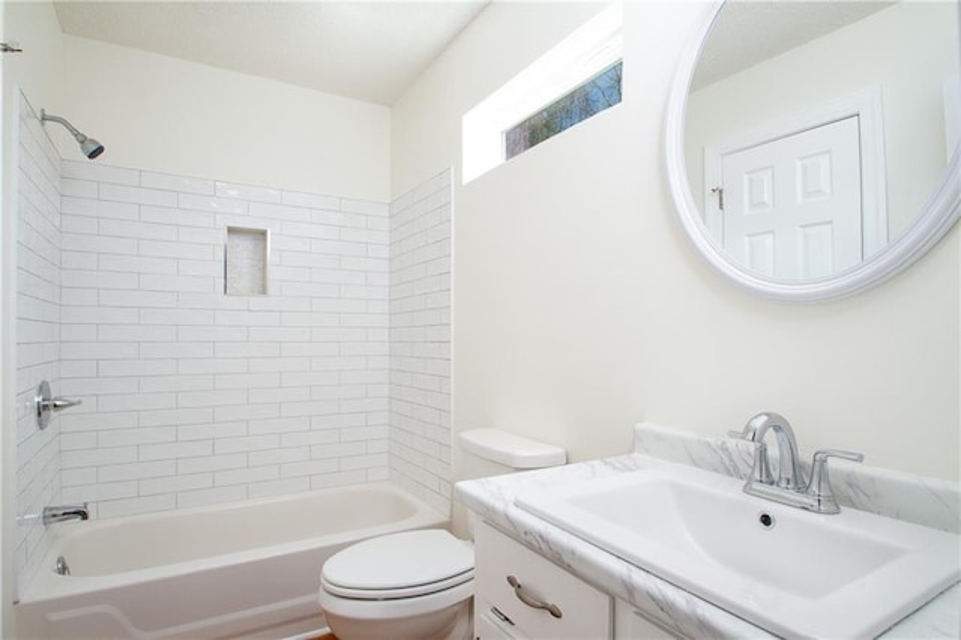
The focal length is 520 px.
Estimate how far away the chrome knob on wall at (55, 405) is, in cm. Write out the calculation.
Opposite edges: (39, 429), (80, 400)
Actual span ≈ 19.6 cm
Span in pixels = √((80 − 39)² + (429 − 400)²) = 50 px
Distance = focal length × actual span / span in pixels = 520 × 19.6 / 50 = 203.8 cm
